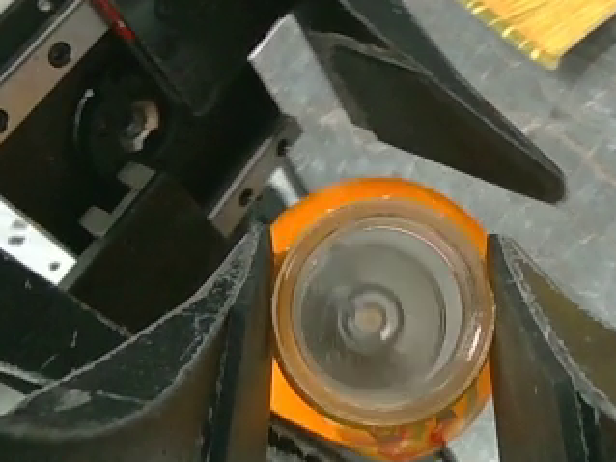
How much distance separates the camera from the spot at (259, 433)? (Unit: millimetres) 111
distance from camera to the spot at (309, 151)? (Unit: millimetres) 620
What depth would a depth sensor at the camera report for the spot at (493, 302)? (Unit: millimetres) 127
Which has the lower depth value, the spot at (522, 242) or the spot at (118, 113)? spot at (118, 113)
